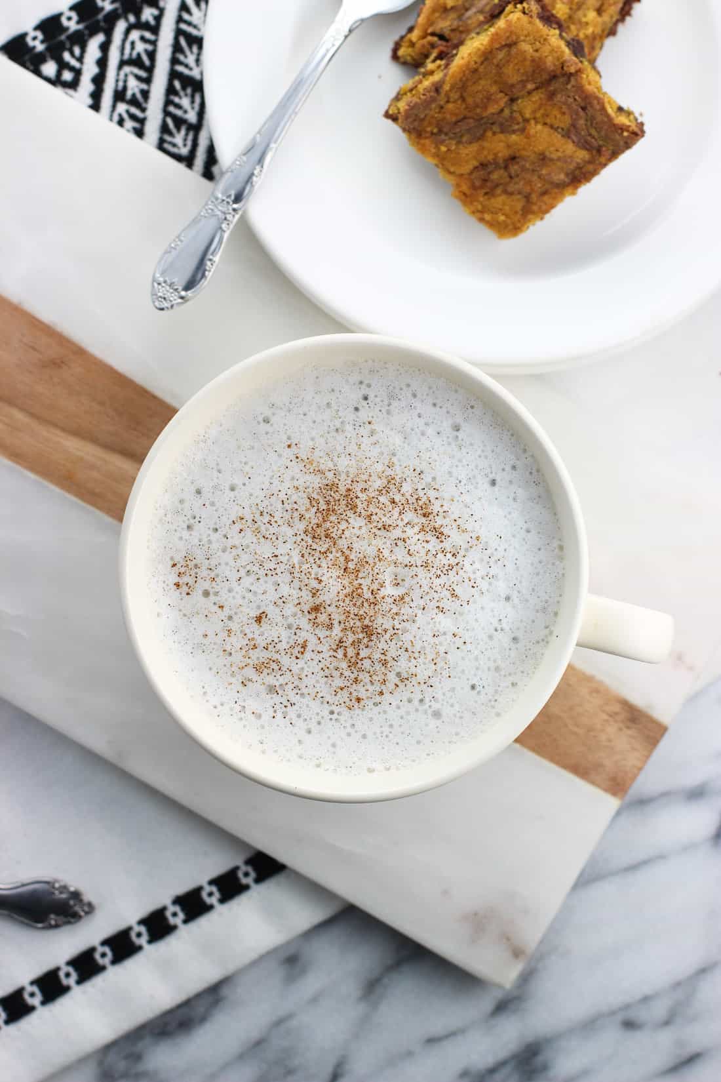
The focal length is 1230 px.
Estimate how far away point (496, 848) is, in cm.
34.9
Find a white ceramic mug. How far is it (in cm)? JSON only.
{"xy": [535, 694], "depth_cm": 28.5}
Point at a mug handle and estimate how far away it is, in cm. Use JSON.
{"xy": [625, 630], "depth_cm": 28.5}
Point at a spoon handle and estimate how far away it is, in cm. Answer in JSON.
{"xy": [238, 186], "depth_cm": 32.0}
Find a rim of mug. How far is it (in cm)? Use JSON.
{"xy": [499, 732], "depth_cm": 28.7}
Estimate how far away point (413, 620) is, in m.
0.295
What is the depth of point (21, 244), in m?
0.337
